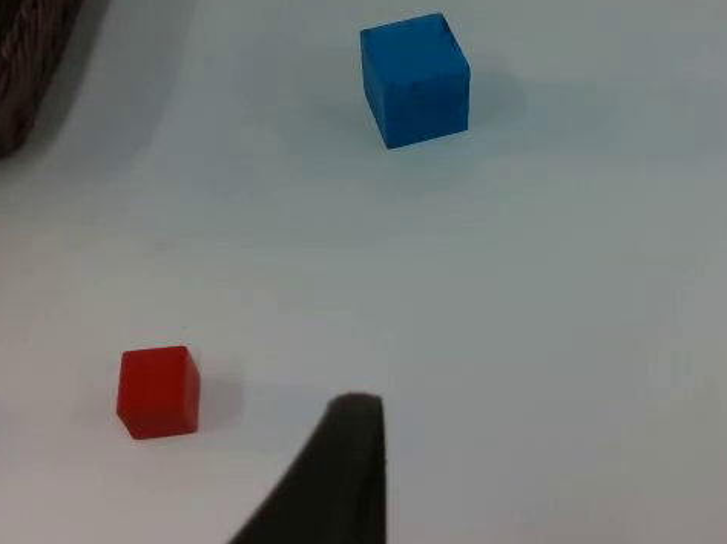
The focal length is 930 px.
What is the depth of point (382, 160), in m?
0.526
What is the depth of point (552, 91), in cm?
55.9
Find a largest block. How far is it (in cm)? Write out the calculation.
Position in the image: (414, 80)
Edge pixels: (403, 21), (431, 140)
Span in pixels = sqrt((431 - 403)**2 + (140 - 21)**2) = 122 px
Actual span ~ 6.9 cm
Distance = focal length * actual span / span in pixels = 930 * 6.9 / 122 = 52.6 cm
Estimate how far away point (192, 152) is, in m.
0.532
